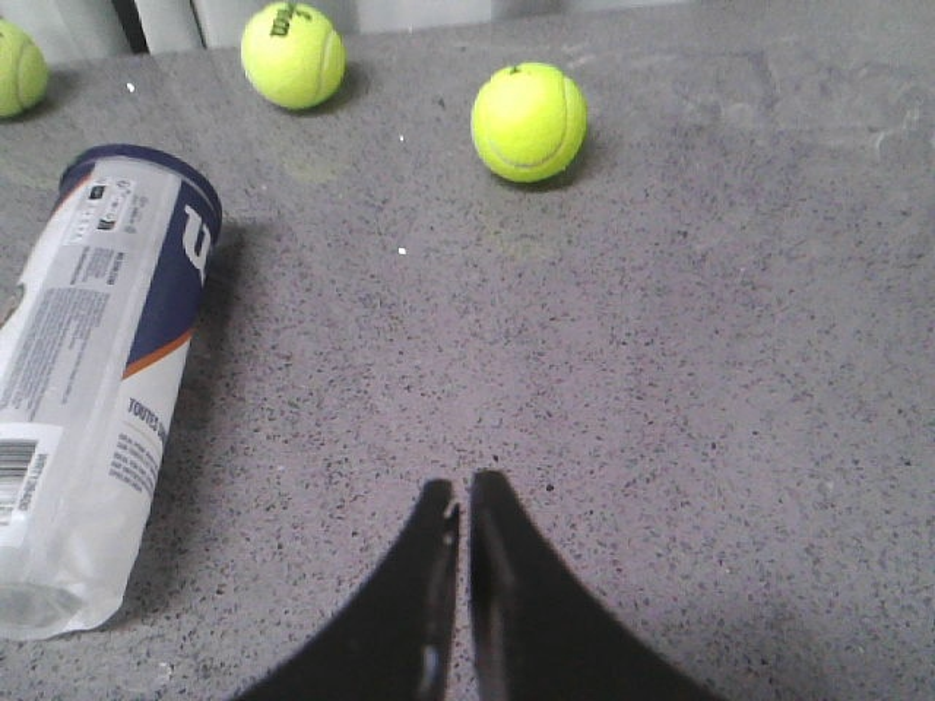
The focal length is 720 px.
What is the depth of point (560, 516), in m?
0.30
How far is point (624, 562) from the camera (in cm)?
28.3
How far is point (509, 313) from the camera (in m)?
0.37
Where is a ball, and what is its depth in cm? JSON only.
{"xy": [289, 44], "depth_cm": 46.6}
